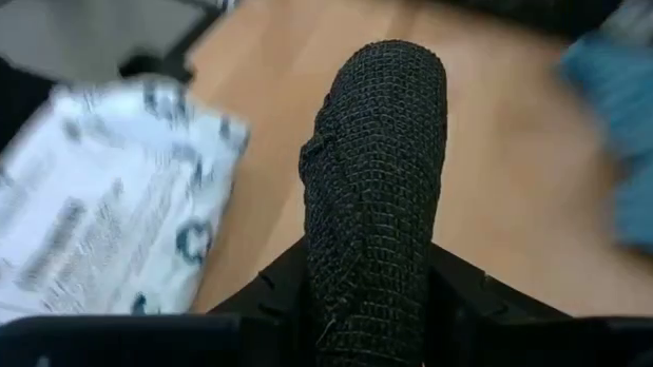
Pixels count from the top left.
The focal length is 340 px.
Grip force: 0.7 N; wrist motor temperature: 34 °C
Operator: Checking: how far is the black bar at pixel (376, 196) from my camera right now in millimetres?
Robot: 75
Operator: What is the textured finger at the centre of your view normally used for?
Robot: Gripping objects
Operator: Determine the distance from the spot at pixel (209, 95) to the black bar at pixel (376, 196). (Unit: millimetres)
Robot: 250
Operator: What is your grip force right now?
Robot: 0.7 N
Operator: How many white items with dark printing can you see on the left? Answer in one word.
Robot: One
Operator: Say which is more distant from the camera: the spot at pixel (376, 258) or the spot at pixel (544, 134).
Robot: spot at pixel (544, 134)
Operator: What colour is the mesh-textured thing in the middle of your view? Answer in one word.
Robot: Black
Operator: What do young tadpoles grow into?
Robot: Tadpoles grow into frogs or toads.
Operator: Is the spot at pixel (167, 116) at less than 400 millimetres from the camera?
Robot: yes
